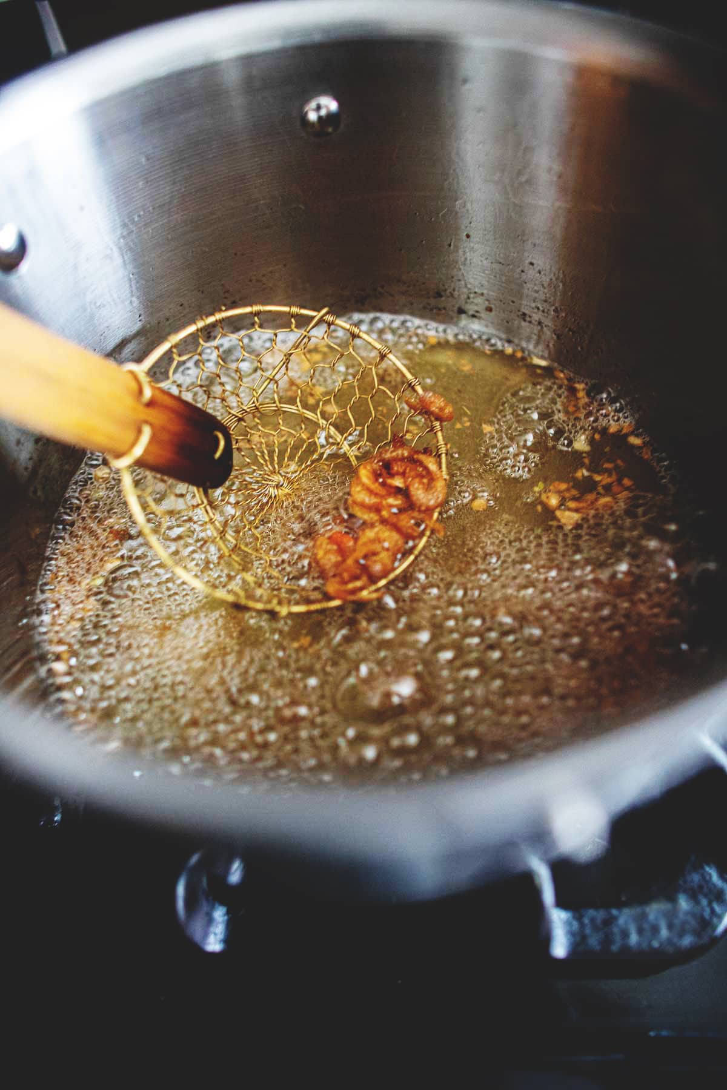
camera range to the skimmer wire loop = 12.4 inches.
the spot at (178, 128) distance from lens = 11.7 inches.
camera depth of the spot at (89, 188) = 11.5 inches.
